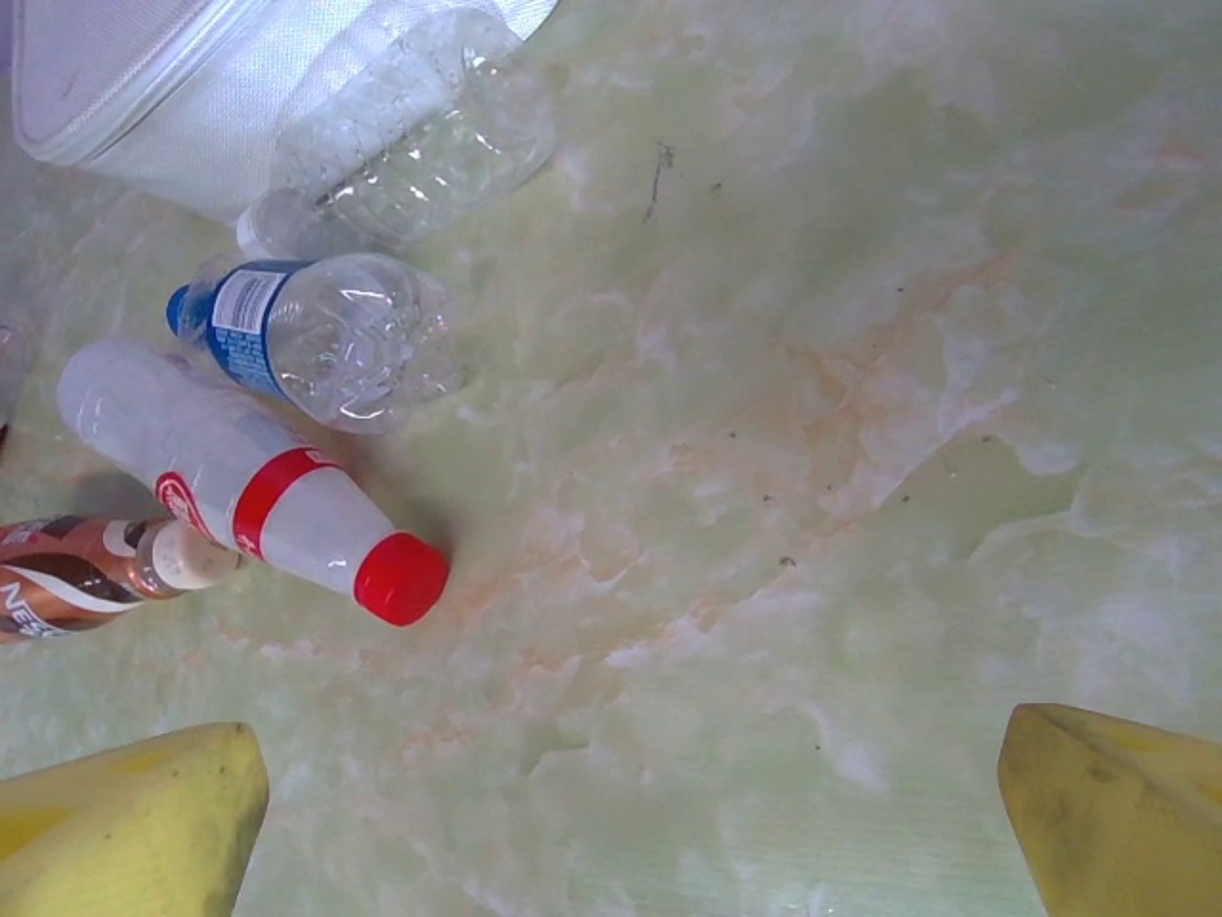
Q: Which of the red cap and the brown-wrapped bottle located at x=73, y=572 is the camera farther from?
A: The brown-wrapped bottle is further.
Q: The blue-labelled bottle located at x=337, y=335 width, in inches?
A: Looks like 2.2 in.
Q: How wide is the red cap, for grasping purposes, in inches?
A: Maybe 1.2 in.
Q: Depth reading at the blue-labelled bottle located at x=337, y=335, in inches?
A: Looks like 9.8 in.
